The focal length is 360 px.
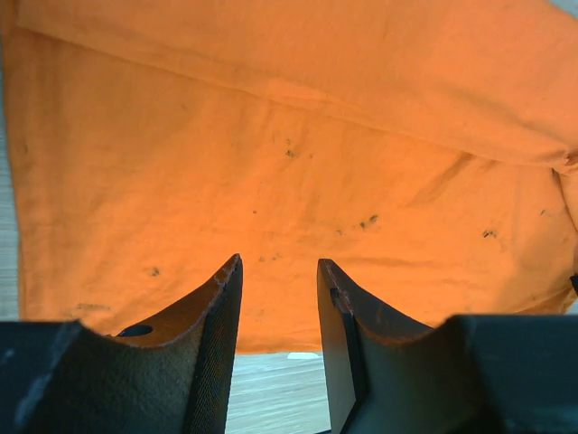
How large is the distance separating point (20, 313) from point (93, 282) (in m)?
0.048

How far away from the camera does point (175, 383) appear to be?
2.22 inches

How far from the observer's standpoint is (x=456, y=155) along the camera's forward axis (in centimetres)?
28.3

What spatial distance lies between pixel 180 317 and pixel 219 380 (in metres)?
0.023

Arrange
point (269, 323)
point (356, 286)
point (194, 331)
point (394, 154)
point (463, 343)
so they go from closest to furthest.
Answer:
point (463, 343) → point (194, 331) → point (356, 286) → point (394, 154) → point (269, 323)

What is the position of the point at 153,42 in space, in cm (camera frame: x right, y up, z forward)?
(-6.9, 9.0, 17.9)

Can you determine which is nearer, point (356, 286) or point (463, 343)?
point (463, 343)

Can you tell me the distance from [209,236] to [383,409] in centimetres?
19.6

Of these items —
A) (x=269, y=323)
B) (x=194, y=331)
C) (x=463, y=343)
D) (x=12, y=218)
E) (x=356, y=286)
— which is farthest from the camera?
(x=269, y=323)

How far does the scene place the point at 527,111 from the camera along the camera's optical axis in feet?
0.956

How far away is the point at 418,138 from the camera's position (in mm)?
263

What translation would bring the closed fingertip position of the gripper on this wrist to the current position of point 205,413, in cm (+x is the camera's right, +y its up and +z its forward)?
(-1.5, -2.4, -7.2)

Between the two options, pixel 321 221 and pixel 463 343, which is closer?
pixel 463 343

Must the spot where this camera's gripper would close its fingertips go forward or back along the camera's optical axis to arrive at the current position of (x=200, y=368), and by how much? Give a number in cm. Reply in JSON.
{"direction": "back", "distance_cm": 7.7}

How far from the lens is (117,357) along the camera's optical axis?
44mm

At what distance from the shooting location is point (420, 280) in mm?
349

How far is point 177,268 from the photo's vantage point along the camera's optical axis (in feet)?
0.810

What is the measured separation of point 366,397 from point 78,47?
196 mm

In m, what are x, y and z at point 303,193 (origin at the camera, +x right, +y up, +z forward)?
(0.010, 0.018, 0.252)

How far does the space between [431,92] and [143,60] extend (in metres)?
0.187

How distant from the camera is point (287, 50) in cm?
20.4

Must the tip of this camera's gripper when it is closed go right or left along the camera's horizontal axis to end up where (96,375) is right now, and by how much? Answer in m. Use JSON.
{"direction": "left", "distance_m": 0.018}

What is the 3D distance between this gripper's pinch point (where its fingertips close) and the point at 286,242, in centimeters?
11.9

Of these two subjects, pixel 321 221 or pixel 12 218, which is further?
pixel 321 221

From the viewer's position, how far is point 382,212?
0.939ft

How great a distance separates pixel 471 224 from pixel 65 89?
33.4 cm

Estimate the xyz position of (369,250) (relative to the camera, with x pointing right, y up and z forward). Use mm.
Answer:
(68, -26, 302)
